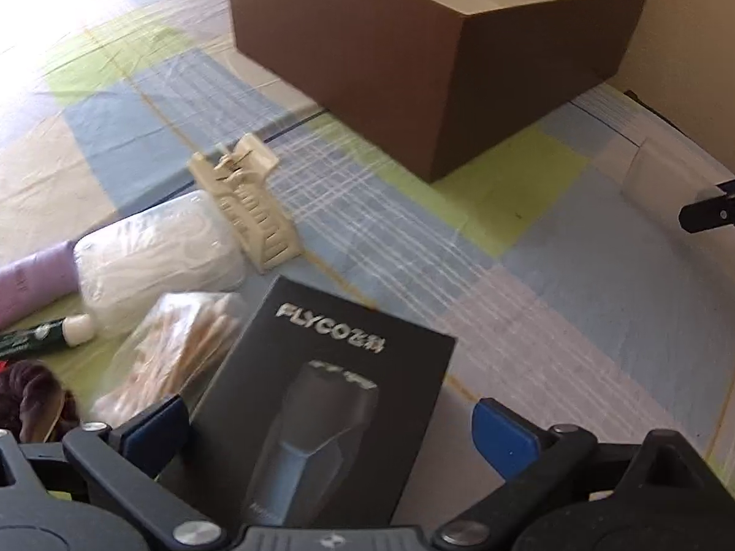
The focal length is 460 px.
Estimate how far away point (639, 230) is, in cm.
27.0
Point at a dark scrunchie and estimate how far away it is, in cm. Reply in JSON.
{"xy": [16, 404], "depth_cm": 16.3}
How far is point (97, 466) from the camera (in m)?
0.077
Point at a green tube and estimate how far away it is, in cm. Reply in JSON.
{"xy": [35, 340], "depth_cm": 20.8}
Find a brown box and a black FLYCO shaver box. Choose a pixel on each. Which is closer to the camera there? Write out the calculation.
Brown box: pixel (403, 86), depth: about 25.2 cm
Black FLYCO shaver box: pixel (335, 392), depth: about 15.9 cm
Compare the depths: 15.9 < 25.2
Answer: black FLYCO shaver box
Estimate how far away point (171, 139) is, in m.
0.311
